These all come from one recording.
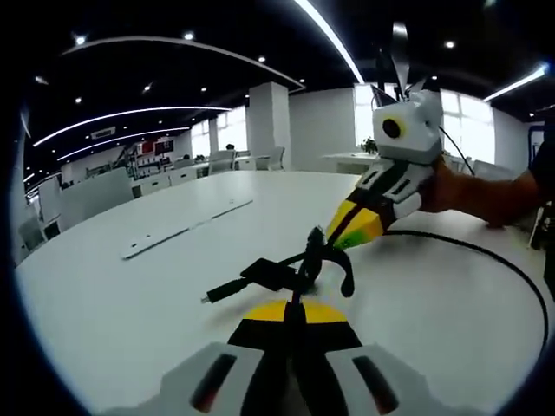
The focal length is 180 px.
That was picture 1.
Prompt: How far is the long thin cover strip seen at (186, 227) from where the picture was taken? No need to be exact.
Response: 28 cm

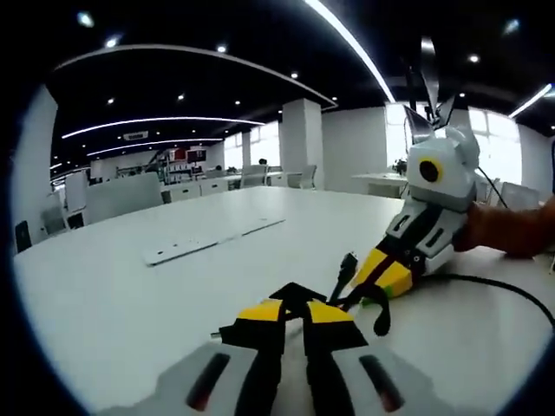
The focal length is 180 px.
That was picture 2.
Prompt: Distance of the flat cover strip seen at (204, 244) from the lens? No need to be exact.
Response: 28 cm

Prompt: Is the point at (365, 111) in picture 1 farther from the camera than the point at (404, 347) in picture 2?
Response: yes

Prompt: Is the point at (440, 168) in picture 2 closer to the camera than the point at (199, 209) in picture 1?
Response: yes

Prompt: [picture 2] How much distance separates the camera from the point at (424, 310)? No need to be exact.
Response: 12 cm

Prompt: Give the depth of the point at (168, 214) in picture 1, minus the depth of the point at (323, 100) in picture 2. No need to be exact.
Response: -382 cm

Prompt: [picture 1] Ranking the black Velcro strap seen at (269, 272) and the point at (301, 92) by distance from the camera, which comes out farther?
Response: the point at (301, 92)

